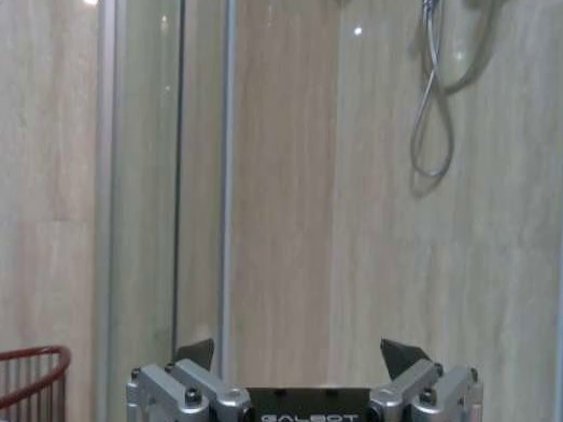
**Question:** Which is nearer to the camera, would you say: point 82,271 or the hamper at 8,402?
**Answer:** the hamper at 8,402

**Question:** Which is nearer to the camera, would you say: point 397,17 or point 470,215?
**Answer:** point 470,215

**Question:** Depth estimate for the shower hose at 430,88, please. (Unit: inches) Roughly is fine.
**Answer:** 44 inches

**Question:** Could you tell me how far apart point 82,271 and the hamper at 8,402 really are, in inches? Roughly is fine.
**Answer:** 12 inches

